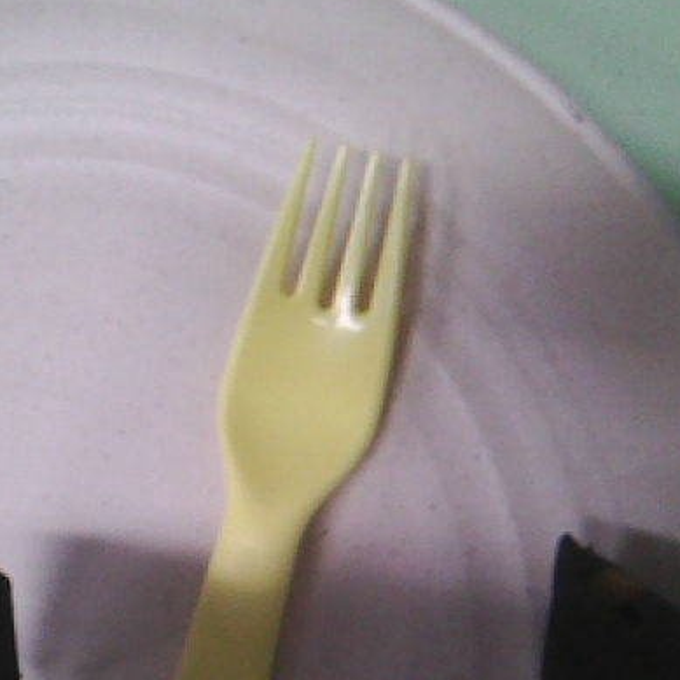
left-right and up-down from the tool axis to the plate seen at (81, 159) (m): left: 0.035, up: 0.056
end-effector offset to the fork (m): right: 0.004, up: 0.027, forward: 0.027
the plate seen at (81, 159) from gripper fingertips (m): 0.088
